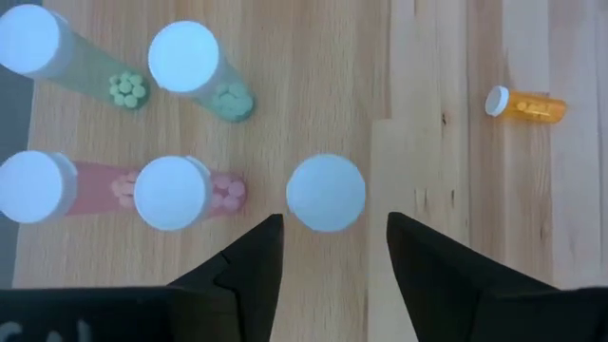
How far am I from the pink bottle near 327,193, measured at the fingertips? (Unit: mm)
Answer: 15
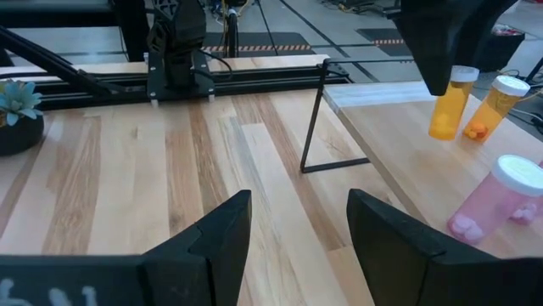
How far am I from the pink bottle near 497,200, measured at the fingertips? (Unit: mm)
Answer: 132
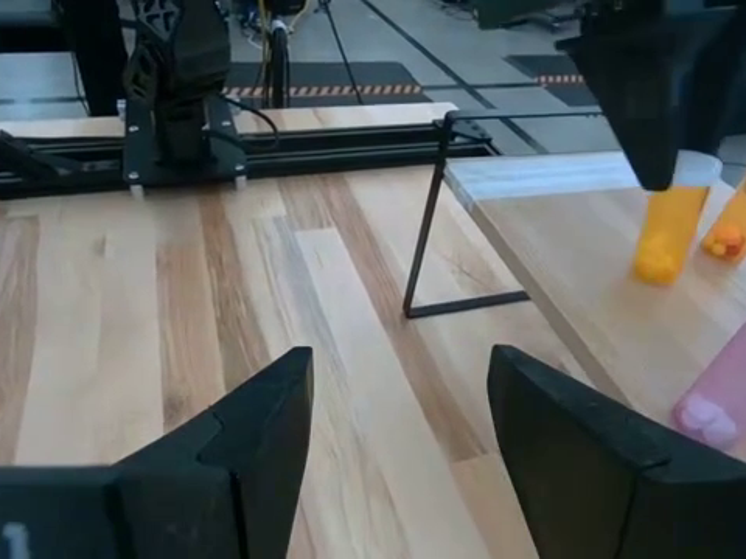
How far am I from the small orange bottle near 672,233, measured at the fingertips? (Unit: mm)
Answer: 197
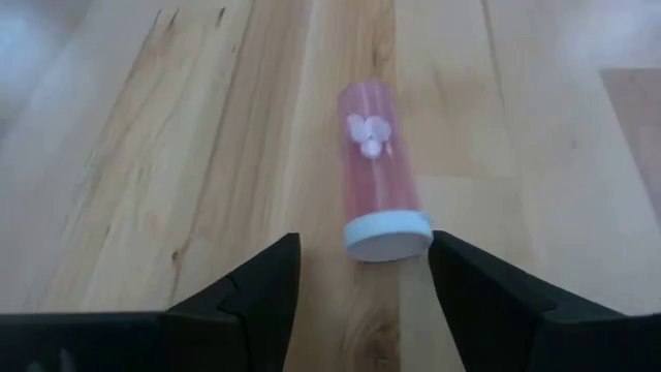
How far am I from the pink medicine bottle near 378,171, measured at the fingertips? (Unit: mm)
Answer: 30
